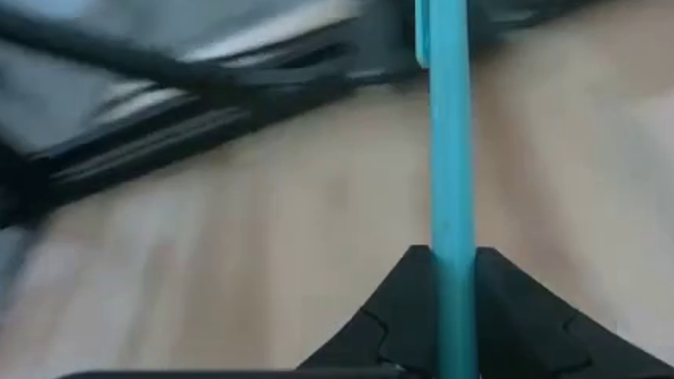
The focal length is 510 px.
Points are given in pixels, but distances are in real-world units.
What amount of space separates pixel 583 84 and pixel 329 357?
0.283 meters

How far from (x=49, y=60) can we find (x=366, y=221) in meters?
0.256

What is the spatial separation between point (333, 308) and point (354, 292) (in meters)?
0.013

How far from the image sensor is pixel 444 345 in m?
0.091

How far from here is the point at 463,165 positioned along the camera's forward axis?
0.104 m

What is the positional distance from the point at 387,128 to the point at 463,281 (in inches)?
10.11

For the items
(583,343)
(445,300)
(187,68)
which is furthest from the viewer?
(187,68)

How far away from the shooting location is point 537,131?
281 mm

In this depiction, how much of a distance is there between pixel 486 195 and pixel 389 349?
0.725 feet

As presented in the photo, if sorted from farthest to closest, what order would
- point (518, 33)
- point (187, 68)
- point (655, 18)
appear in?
point (187, 68)
point (518, 33)
point (655, 18)

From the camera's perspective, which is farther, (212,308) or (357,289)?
(212,308)

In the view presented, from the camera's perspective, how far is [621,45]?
29.4 cm

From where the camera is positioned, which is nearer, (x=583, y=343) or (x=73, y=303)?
(x=583, y=343)

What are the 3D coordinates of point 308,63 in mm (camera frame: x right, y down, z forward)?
(-22, -102, 420)

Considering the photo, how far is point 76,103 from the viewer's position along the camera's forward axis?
1.801ft

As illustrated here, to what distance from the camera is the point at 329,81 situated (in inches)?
15.17

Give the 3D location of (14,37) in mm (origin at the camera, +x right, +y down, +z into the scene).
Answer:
(-210, -101, 362)

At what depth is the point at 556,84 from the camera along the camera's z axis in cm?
29.9

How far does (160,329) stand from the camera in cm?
31.8

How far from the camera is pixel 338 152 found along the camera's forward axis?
1.154ft

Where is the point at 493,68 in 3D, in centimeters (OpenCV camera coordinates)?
(10.6, -8.2, 33.5)

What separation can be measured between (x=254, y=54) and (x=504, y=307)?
43.6 centimetres

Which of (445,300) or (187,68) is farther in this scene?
(187,68)
